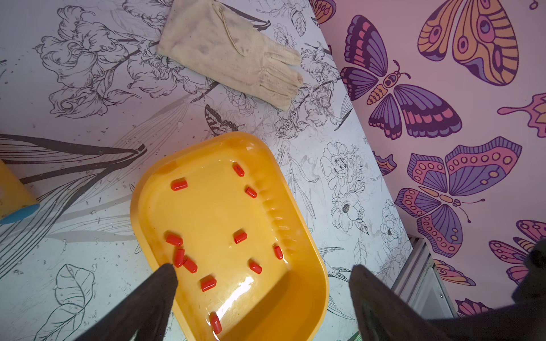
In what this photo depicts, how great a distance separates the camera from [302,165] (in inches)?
14.22

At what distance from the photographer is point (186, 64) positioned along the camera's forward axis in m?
0.28

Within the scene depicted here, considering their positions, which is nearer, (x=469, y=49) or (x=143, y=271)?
(x=143, y=271)

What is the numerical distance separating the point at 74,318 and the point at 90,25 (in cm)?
30.3

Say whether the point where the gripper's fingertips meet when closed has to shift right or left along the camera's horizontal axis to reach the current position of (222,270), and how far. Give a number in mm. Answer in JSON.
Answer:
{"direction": "left", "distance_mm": 54}

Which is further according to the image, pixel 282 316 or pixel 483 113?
pixel 483 113

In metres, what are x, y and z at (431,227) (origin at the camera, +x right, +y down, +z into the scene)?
(0.439, 0.146, 0.498)

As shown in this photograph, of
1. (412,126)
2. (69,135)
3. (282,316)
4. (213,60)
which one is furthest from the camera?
(412,126)

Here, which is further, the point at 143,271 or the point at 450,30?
the point at 450,30

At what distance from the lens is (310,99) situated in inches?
16.10

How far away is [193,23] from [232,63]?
7.6 centimetres

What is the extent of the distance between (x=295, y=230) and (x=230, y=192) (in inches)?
4.09

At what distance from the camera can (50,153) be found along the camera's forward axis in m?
0.19

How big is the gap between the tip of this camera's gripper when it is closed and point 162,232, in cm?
17.7

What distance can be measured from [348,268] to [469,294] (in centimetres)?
39.9

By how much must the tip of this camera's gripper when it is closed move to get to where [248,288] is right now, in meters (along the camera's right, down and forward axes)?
(-0.020, 0.105, 0.166)

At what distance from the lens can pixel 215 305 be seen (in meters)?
0.24

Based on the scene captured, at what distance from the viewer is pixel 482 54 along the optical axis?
1.100ft

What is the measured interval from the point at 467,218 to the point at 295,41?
538 mm

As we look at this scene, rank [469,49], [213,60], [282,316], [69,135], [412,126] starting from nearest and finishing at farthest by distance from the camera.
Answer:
1. [69,135]
2. [282,316]
3. [213,60]
4. [469,49]
5. [412,126]

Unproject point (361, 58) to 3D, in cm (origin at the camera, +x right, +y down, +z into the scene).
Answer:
(24.9, -25.9, 48.6)

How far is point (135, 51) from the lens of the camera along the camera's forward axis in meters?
0.25

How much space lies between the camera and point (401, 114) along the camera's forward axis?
460mm

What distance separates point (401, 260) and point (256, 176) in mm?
431

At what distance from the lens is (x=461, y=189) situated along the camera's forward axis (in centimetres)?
42.3

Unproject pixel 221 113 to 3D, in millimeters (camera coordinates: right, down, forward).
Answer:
(-66, -78, 298)

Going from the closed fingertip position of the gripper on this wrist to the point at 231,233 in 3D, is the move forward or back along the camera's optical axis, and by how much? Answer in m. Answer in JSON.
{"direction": "forward", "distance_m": 0.170}
